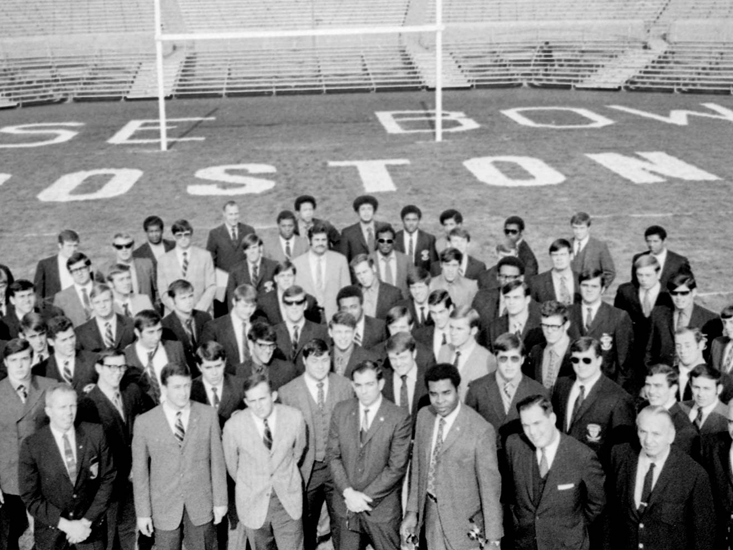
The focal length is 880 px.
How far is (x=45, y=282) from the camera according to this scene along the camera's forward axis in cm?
904

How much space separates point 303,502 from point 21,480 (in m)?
1.84

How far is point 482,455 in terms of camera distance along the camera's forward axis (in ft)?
17.8

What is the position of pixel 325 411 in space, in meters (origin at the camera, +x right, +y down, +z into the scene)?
(-0.28, 0.90, 6.01)

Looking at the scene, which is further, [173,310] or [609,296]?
[609,296]

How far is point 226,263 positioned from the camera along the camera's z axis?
32.6ft

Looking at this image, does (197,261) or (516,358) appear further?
(197,261)

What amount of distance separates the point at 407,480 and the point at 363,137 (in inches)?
716

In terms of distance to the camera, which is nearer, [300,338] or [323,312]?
[300,338]

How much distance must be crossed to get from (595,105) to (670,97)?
3818 mm

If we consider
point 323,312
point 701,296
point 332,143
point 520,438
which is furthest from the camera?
point 332,143

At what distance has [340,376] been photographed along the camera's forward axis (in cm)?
618

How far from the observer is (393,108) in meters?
29.5

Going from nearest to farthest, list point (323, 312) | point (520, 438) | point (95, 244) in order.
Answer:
point (520, 438) → point (323, 312) → point (95, 244)

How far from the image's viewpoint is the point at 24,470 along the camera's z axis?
551 cm

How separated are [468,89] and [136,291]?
2785 cm

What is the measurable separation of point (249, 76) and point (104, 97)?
231 inches

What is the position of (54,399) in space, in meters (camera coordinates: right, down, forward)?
(-1.93, 0.76, 5.44)

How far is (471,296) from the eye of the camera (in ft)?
28.6

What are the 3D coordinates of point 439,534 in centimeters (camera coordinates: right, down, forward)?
(44, 159, 575)

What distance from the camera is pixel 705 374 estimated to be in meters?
5.73

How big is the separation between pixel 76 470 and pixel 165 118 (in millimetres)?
21319

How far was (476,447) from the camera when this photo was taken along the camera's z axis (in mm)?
5431
